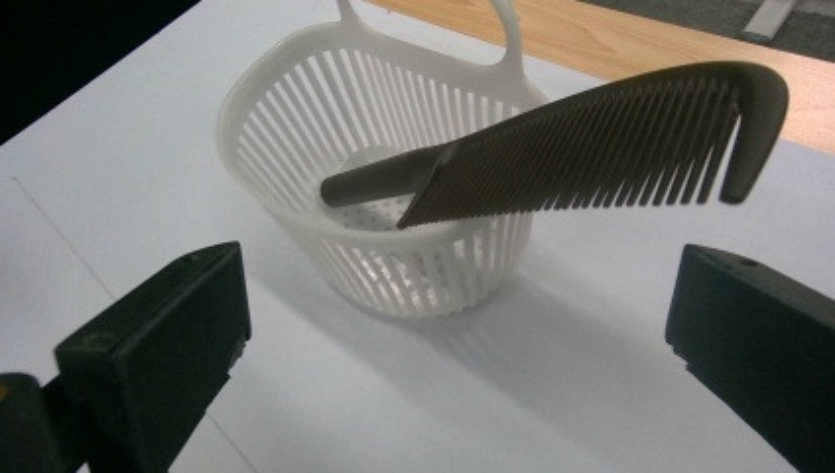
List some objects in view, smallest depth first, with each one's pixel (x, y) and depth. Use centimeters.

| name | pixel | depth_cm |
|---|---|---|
| dark brown comb | [664, 135] | 9.8 |
| white plastic basket | [325, 99] | 23.2 |

